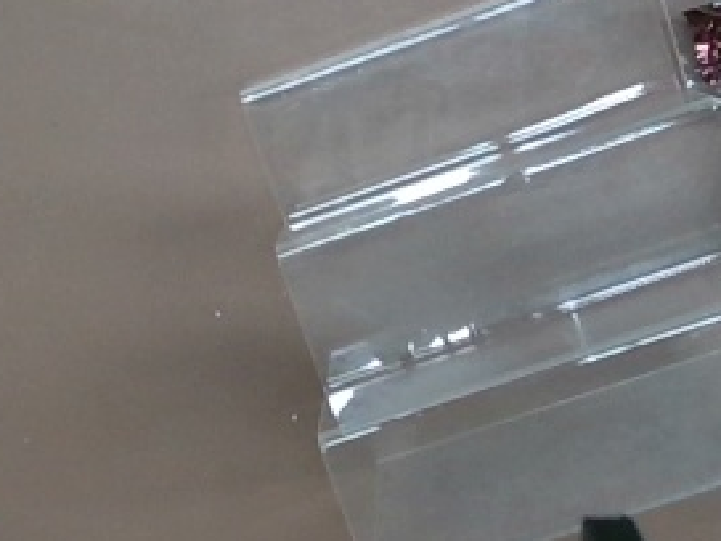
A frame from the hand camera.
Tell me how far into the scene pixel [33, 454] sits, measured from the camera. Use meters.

0.643 meters

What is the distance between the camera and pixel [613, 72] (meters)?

0.571 meters

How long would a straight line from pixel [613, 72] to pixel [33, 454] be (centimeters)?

40.6 centimeters

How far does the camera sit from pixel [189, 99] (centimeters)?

58.5 centimeters

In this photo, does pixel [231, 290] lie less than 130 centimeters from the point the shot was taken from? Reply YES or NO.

YES

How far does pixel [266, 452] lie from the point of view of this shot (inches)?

25.1 inches

